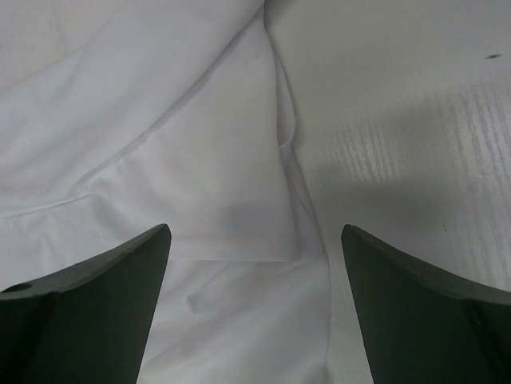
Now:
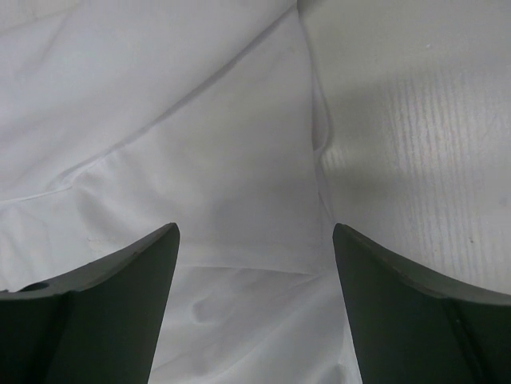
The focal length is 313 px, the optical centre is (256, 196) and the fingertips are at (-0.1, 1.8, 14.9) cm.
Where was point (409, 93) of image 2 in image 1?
[362, 81]
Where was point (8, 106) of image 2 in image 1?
[43, 128]
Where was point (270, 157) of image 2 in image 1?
[245, 155]
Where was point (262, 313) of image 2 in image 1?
[248, 303]
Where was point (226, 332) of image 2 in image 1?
[215, 322]
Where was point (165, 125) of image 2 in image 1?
[161, 132]
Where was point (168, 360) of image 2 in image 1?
[161, 351]
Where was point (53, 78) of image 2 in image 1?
[75, 101]
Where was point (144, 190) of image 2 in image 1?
[146, 191]
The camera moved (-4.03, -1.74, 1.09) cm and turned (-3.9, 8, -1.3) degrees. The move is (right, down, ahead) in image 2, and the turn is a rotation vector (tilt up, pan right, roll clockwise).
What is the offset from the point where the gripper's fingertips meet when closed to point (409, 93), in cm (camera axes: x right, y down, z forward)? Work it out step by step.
Match in image 1: (362, 81)
Lens distortion: small
With the camera's turn undone = (362, 81) rotated by (3.9, -8, 1.3) degrees = (320, 63)
Shift in x = 320 - 409 = -89 px
Pixels from centre = 320 - 256 = 64 px
Depth = (focal length * move right - pixels from centre * move ahead) / shift = (313 * (-4.03) - 64 * 1.09) / (-89) = (-1261.39 - 69.76) / (-89) = -1331.15 / (-89) = 15.0 cm
Right of the camera: about 7.4 cm
Down from the camera: about -5.0 cm
From the fingertips = (right, down, depth) - fingertips = (7.4, -5.0, 15.0) - (-0.1, 1.8, 14.9) = (7.5, -6.8, 0.1) cm
Between the fingers? no
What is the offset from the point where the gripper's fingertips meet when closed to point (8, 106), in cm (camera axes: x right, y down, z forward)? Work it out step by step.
Match in image 1: (43, 128)
Lens distortion: small
With the camera's turn undone = (43, 128) rotated by (3.9, -8, 1.3) degrees = (-31, 90)
Shift in x = -31 - 8 = -39 px
Pixels from centre = -31 - 256 = -287 px
Depth = (focal length * move right - pixels from centre * move ahead) / shift = (313 * (-4.03) - (-287) * 1.09) / (-39) = (-1261.39 - (-312.83)) / (-39) = -948.56 / (-39) = 24.3 cm
Right of the camera: about -19.5 cm
Down from the camera: about -7.1 cm
From the fingertips = (right, down, depth) - fingertips = (-19.5, -7.1, 24.3) - (-0.1, 1.8, 14.9) = (-19.4, -8.9, 9.4) cm
Between the fingers? no
